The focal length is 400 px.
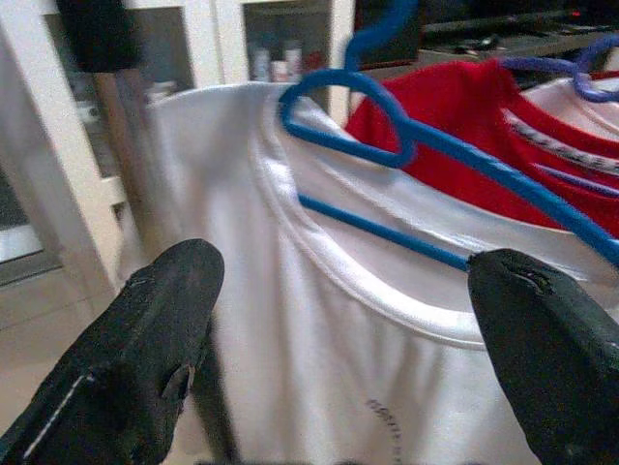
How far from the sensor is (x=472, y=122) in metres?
0.308

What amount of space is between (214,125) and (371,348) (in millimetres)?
168

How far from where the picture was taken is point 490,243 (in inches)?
7.86

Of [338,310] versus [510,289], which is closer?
[510,289]

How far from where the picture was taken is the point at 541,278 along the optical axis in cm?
7.7

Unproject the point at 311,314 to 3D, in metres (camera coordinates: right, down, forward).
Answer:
(-0.001, 0.053, 0.253)

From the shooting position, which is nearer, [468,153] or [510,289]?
[510,289]

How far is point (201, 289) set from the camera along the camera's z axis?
88mm

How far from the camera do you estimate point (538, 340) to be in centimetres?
7.4

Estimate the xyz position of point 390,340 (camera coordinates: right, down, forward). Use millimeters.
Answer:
(45, 63, 230)

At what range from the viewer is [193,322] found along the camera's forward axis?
0.083 meters

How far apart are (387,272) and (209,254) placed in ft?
0.512

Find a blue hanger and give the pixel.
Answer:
(437,138)

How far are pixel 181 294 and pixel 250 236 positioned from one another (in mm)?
185

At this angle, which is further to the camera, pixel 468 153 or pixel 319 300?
pixel 319 300

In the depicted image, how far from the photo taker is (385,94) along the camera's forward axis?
19.6 centimetres

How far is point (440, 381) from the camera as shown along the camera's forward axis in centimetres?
21.6

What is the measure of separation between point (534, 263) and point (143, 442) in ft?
0.269
